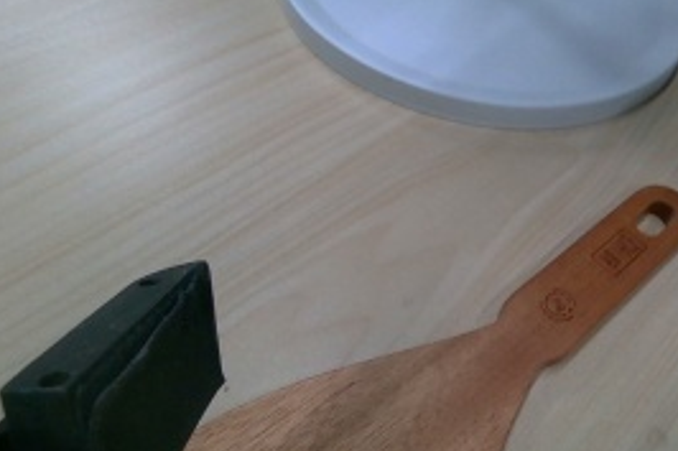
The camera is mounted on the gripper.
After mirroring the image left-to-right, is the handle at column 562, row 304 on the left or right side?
left
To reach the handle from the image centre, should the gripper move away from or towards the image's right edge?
towards
